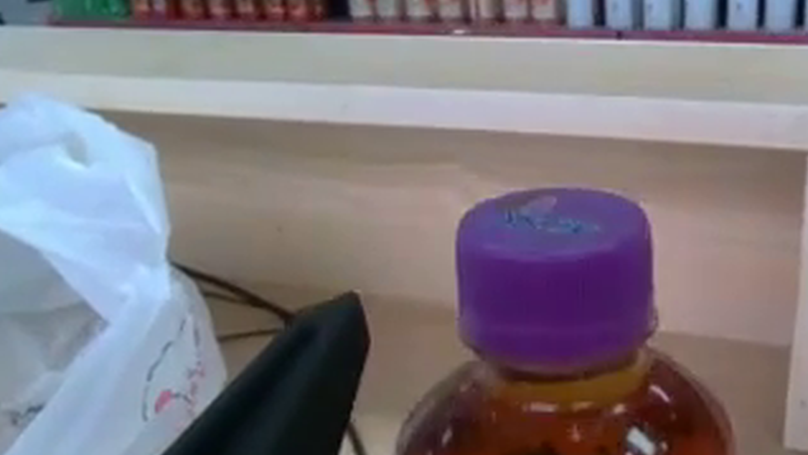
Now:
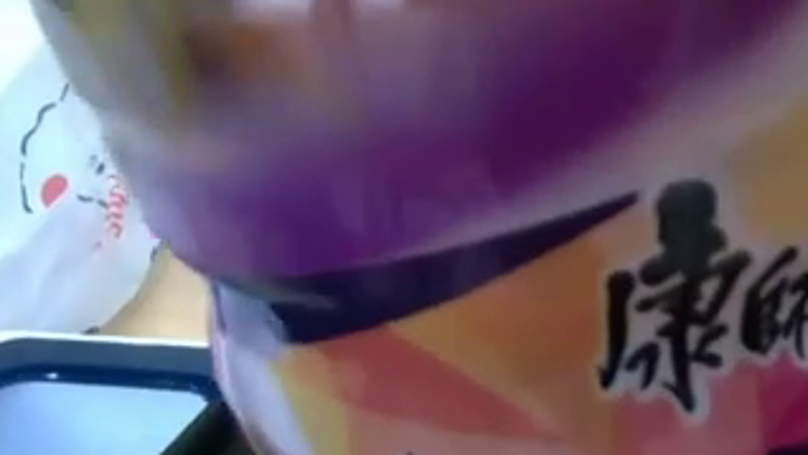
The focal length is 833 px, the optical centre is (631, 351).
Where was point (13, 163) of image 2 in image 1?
[142, 387]
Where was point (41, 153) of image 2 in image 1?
[160, 378]
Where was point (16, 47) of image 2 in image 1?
[155, 304]
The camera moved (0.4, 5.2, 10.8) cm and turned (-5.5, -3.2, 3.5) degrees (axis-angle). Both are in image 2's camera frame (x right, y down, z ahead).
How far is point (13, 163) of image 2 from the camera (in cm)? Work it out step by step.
Match in image 1: (142, 387)
Lens distortion: small
With the camera's turn undone = (142, 387) rotated by (5.5, 3.2, -3.5) degrees = (204, 335)
Disparity in x = 204 − 13 = 191 px
Pixels from centre = 204 − 631 = -427 px
Depth = (focal length × move right − pixels from centre × move ahead) ÷ disparity = (833 × 0.4 − (-427) × 10.8) ÷ 191 = (333.2 − (-4611.6)) ÷ 191 = 4944.8 ÷ 191 = 25.9 cm
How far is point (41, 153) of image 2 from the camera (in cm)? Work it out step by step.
Match in image 1: (160, 378)
Lens distortion: small
With the camera's turn undone = (160, 378) rotated by (5.5, 3.2, -3.5) degrees = (220, 325)
Disparity in x = 220 − 41 = 179 px
Pixels from centre = 220 − 631 = -411 px
Depth = (focal length × move right − pixels from centre × move ahead) ÷ disparity = (833 × 0.4 − (-411) × 10.8) ÷ 179 = (333.2 − (-4438.8)) ÷ 179 = 4772 ÷ 179 = 26.7 cm
